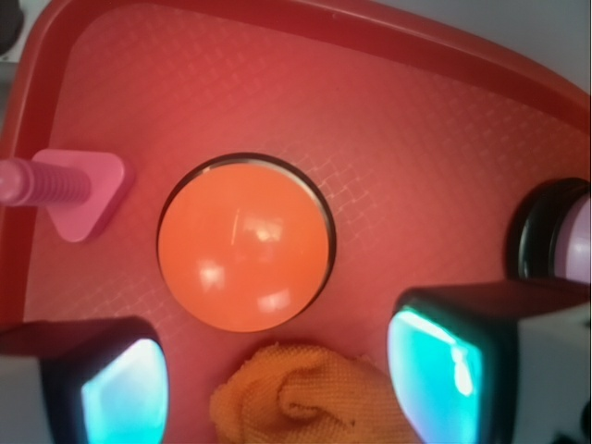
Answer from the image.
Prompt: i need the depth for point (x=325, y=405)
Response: Approximately 5.1 inches.

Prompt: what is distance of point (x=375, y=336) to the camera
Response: Approximately 6.3 inches.

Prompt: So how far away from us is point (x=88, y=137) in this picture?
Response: Approximately 5.9 inches.

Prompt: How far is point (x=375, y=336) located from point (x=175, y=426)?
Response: Approximately 4.7 inches.

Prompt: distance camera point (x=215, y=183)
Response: Approximately 4.8 inches.

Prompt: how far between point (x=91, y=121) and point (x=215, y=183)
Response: Approximately 3.3 inches.

